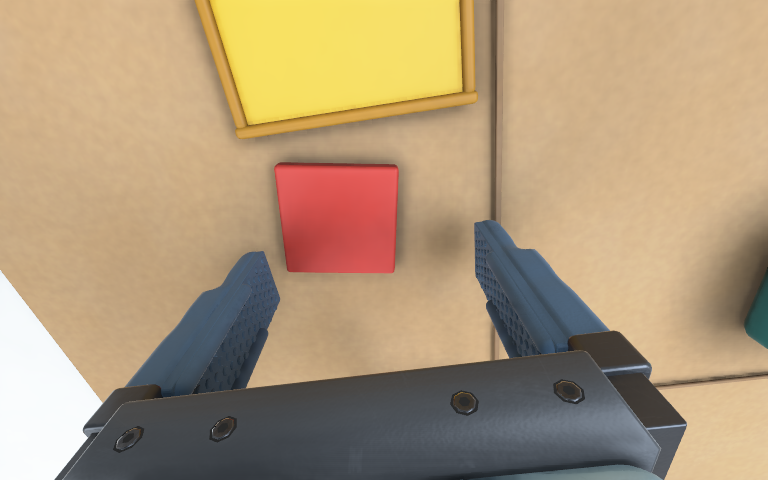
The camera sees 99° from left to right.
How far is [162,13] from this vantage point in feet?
0.407

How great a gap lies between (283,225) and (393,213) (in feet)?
0.171

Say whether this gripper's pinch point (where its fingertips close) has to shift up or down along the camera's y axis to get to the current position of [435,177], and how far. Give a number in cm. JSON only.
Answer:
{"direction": "up", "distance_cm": 4.0}

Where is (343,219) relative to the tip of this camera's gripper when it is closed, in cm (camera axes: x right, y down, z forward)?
(-1.3, -2.0, 0.0)

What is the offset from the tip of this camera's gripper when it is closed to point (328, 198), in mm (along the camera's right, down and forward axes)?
(-20, -29, -5)

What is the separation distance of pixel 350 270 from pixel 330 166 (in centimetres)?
5.3

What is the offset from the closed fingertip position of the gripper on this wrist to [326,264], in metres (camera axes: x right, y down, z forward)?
(-0.023, 0.002, 0.011)

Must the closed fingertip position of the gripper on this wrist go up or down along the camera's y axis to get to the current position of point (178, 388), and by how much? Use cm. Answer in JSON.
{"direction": "down", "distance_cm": 2.7}

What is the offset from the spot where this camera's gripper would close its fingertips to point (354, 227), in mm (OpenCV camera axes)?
(-8, -17, 2)

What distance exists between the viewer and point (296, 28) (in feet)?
0.393

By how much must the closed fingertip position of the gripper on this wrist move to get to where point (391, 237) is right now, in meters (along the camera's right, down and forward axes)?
(0.009, -0.012, 0.004)

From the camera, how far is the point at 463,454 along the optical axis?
0.049m

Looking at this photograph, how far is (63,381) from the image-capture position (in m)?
0.214

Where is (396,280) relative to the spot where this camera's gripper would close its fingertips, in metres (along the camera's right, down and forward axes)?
(0.012, 0.011, 0.025)

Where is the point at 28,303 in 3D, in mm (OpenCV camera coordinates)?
(-197, 35, 181)

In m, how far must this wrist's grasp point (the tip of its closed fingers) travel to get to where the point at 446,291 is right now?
0.052

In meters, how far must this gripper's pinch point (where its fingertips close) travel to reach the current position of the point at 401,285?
0.033

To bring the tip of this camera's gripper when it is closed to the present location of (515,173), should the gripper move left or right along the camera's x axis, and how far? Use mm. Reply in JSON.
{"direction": "right", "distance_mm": 67}

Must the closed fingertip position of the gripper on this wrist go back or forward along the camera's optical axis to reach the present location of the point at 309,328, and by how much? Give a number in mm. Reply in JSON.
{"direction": "forward", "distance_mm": 39}

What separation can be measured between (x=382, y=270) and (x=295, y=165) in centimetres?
6.5
